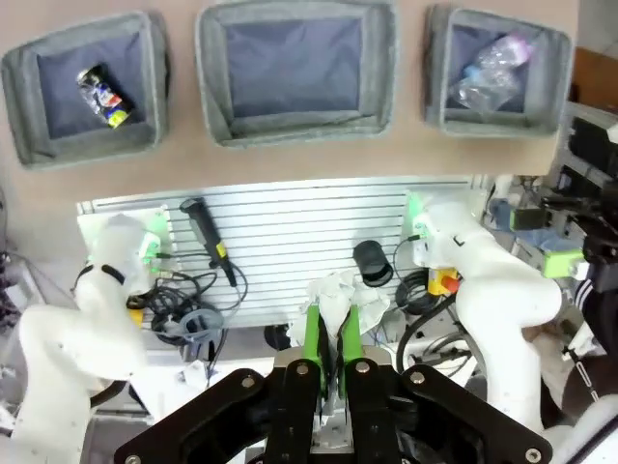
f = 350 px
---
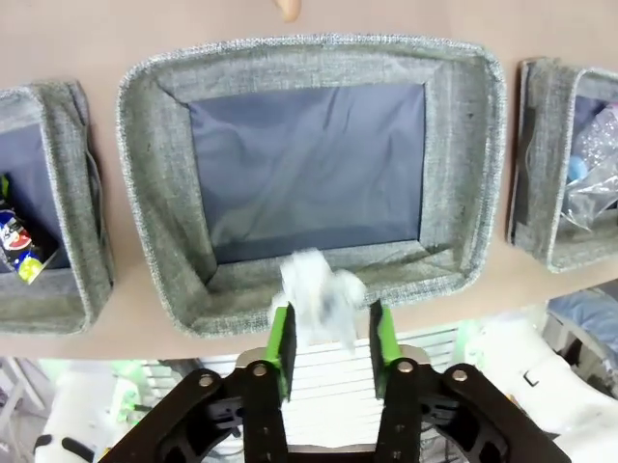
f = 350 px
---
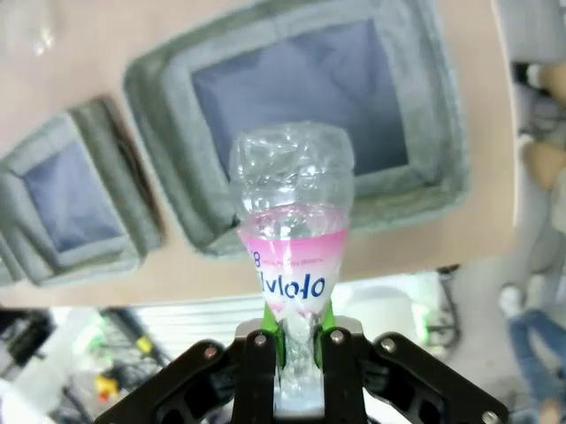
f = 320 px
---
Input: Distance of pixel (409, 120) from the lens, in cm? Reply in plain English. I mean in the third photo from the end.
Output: Maybe 59.4 cm.
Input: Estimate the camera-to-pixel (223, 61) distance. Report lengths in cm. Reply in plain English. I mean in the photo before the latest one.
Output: Looks like 23.8 cm.
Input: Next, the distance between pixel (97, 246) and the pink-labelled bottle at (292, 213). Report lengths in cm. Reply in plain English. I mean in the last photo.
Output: It's about 45.9 cm.
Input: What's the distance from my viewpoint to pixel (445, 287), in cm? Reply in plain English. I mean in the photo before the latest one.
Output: I'd say 30.9 cm.
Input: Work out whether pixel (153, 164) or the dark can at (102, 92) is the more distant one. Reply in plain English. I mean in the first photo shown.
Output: Pixel (153, 164) is the more distant one.
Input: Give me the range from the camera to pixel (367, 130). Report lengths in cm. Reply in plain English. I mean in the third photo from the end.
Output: 52.8 cm, roughly.
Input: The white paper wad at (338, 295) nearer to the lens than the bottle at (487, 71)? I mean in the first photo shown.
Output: yes
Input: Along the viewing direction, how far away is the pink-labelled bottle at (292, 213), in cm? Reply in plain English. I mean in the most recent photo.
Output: Looks like 10.1 cm.
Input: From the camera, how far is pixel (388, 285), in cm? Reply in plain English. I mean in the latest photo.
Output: It's about 55.1 cm away.
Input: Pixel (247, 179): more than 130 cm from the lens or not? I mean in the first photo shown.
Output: no
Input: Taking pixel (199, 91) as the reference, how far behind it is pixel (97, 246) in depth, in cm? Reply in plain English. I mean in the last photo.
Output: Roughly 12.5 cm farther from the camera.
